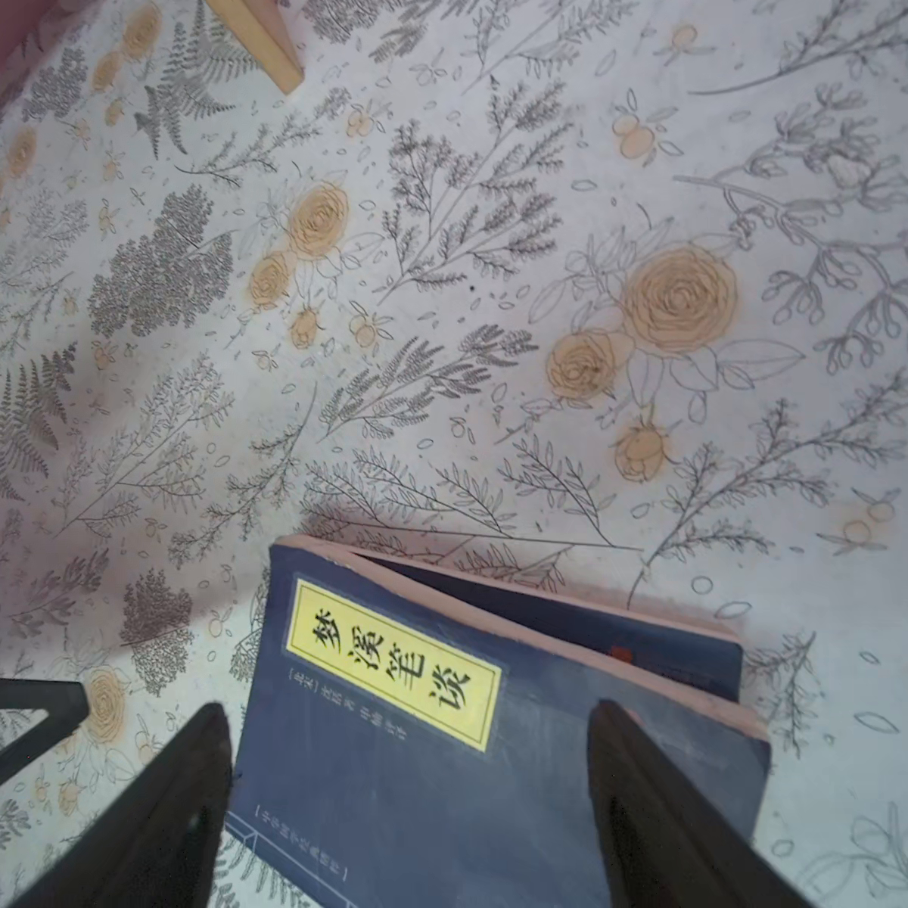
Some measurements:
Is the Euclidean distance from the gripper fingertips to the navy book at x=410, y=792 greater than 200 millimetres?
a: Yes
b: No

b: No

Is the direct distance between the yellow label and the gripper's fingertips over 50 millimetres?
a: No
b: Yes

b: Yes

